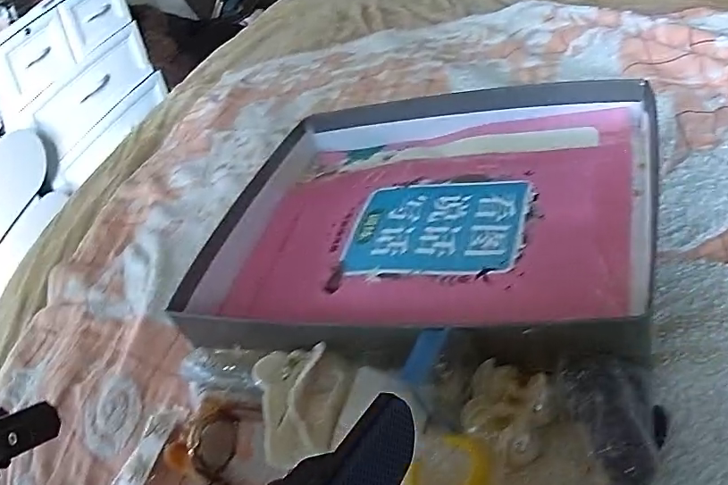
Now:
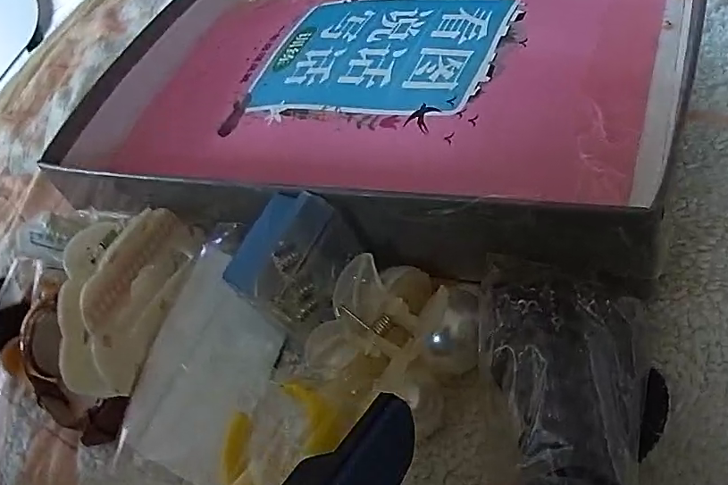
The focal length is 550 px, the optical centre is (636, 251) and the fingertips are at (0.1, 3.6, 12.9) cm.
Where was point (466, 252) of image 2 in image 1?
[543, 352]
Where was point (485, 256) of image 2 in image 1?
[557, 353]
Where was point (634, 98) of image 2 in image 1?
[621, 248]
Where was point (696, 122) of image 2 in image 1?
[662, 259]
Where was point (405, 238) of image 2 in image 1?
[508, 348]
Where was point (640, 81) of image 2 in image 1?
[624, 235]
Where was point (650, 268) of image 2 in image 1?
[647, 350]
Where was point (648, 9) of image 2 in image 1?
[621, 180]
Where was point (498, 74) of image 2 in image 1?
[531, 241]
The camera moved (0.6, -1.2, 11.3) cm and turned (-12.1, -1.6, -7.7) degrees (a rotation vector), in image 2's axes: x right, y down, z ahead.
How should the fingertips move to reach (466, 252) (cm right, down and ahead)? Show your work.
In image 1: (543, 352)
Lens distortion: small
Corrected for the turn = (543, 352) rotated by (12.1, 1.6, 7.7) degrees = (555, 223)
Parallax in x = 555 - 466 = 89 px
Pixels from centre = 555 - 636 = -81 px
Depth = (focal length * move right - pixels from centre * move ahead) / parallax = (550 * 0.6 - (-81) * 11.3) / 89 = (330 - (-915.3)) / 89 = 1245.3 / 89 = 14.0 cm
Right of the camera = (x - centre x) * depth / focal length = (466 - 636) * 14.0 / 550 = -4.3 cm
Down from the camera = (y - centre y) * depth / focal length = (252 - 251) * 14.0 / 550 = 0.0 cm
Offset = (right, down, depth) - fingertips = (-4.3, 0.0, 14.0) - (0.1, 3.6, 12.9) = (-4.4, -3.6, 1.1) cm
Between the fingers? no
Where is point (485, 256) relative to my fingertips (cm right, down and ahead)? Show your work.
In image 1: (557, 353)
Lens distortion: small
Corrected for the turn = (557, 353) rotated by (12.1, 1.6, 7.7) degrees = (569, 226)
Parallax in x = 569 - 485 = 84 px
Pixels from centre = 569 - 636 = -67 px
Depth = (focal length * move right - pixels from centre * move ahead) / parallax = (550 * 0.6 - (-67) * 11.3) / 84 = (330 - (-757.1)) / 84 = 1087.1 / 84 = 12.9 cm
Right of the camera = (x - centre x) * depth / focal length = (485 - 636) * 12.9 / 550 = -3.5 cm
Down from the camera = (y - centre y) * depth / focal length = (256 - 251) * 12.9 / 550 = 0.1 cm
Offset = (right, down, depth) - fingertips = (-3.5, 0.1, 12.9) - (0.1, 3.6, 12.9) = (-3.6, -3.5, 0.0) cm
Between the fingers? no
